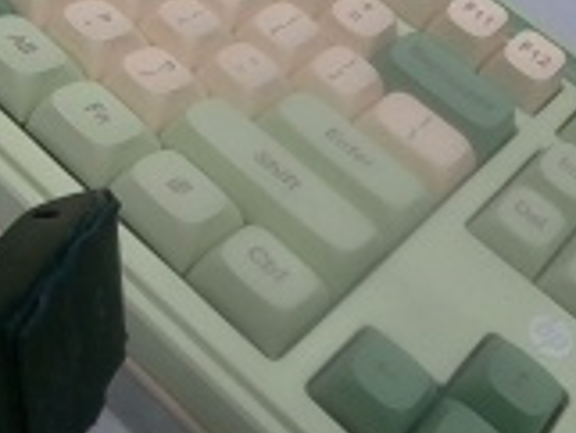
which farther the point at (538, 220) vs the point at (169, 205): point at (538, 220)
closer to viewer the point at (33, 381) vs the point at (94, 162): point at (33, 381)
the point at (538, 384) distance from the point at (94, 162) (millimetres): 95
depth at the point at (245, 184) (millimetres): 157
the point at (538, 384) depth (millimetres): 146
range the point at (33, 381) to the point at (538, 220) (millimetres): 128
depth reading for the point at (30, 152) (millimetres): 155
